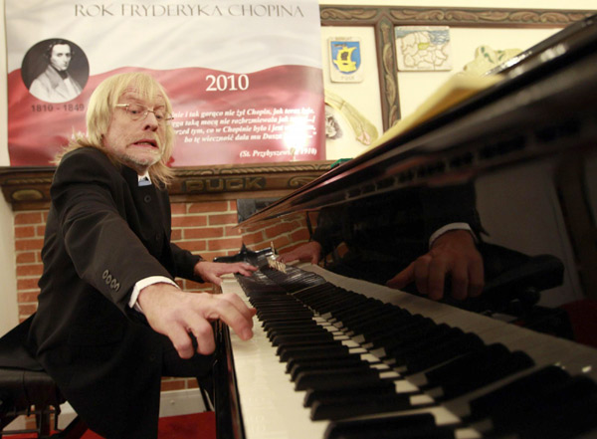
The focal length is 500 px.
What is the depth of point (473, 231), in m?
0.396
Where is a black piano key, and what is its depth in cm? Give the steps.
Position in the image: (361, 406)
Opposite edges: (310, 411), (430, 404)
Size in the image = sqrt((430 - 310)^2 + (411 - 404)^2) = 120 px
Real size ≈ 9.4 cm
Distance from the camera = focal length * real size / size in the image = 500 * 9.4 / 120 = 39.2 cm
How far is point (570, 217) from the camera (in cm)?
34.9
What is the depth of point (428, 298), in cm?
43.0
